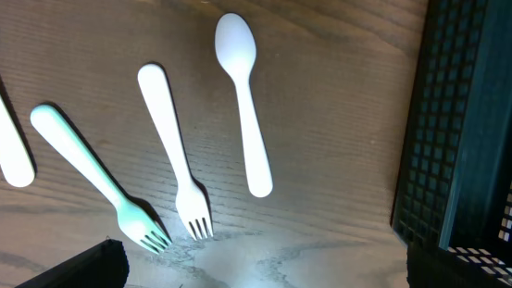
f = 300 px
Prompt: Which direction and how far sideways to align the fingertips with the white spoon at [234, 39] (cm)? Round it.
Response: left by 2 cm

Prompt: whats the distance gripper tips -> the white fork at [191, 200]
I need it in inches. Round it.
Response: 7 in

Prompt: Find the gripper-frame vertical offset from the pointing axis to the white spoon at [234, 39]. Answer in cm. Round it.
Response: up by 5 cm

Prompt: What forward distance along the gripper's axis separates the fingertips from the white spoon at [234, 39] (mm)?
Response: 197 mm

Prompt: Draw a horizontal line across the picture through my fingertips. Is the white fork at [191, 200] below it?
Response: no

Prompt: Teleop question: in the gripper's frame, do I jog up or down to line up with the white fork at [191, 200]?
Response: down

